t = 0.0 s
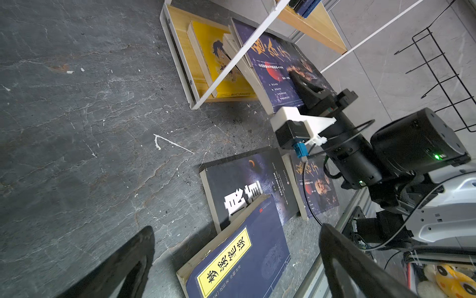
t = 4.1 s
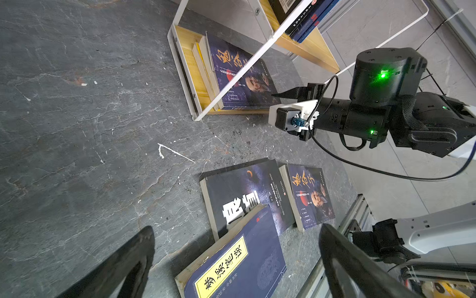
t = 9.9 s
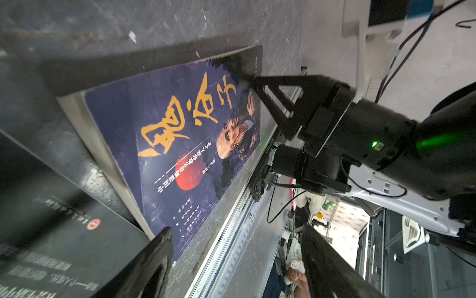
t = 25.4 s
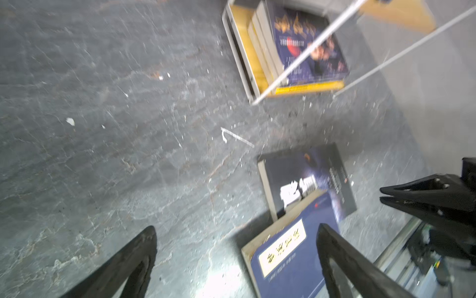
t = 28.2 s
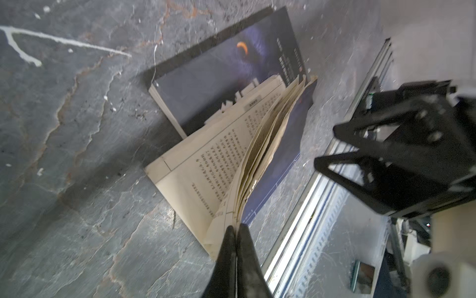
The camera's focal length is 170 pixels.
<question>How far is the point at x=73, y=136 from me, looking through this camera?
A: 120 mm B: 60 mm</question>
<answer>A</answer>
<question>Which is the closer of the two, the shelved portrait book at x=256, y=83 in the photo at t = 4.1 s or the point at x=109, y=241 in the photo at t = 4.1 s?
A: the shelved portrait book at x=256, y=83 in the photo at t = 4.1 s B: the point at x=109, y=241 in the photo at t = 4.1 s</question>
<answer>B</answer>
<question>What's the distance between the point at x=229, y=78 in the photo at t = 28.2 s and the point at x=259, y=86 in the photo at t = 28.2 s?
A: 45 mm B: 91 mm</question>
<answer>A</answer>
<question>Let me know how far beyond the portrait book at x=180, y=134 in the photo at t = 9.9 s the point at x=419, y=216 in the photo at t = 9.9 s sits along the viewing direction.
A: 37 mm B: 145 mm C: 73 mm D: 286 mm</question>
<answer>B</answer>
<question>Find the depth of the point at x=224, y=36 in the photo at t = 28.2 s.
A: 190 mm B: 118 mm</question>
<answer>A</answer>
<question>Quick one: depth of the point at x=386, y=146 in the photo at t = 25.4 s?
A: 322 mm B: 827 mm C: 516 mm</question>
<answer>C</answer>
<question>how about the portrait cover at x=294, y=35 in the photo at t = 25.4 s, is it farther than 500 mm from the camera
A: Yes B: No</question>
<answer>B</answer>
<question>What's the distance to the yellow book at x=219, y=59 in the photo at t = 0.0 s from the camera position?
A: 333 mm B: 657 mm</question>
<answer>A</answer>
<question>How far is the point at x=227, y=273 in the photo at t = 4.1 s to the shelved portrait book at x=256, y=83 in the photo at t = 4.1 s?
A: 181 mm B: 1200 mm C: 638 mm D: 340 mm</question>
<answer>D</answer>
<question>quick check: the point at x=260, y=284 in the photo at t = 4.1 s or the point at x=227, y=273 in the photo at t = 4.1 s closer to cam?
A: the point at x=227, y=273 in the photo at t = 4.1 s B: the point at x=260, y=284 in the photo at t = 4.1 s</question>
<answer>A</answer>
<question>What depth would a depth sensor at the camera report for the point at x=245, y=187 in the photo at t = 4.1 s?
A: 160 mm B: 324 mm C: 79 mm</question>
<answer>B</answer>
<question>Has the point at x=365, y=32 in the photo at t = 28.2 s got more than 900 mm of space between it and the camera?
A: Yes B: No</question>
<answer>B</answer>
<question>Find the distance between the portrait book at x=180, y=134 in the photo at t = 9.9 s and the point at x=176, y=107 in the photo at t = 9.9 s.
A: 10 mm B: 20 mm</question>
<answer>B</answer>
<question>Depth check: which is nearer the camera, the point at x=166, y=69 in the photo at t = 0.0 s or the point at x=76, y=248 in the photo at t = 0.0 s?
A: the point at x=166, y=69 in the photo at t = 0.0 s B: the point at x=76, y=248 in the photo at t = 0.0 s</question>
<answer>B</answer>
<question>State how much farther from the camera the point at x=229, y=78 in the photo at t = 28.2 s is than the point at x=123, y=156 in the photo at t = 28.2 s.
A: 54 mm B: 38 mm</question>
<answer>B</answer>
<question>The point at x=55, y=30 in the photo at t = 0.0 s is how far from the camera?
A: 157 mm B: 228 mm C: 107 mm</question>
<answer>B</answer>
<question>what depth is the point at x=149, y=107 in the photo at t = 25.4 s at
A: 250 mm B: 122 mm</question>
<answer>A</answer>
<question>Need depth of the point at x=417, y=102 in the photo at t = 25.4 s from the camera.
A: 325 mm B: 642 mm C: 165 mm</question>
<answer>B</answer>
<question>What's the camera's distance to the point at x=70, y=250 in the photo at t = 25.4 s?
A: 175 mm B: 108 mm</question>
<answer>A</answer>
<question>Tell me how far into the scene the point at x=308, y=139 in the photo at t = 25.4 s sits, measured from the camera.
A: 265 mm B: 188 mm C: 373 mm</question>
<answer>C</answer>
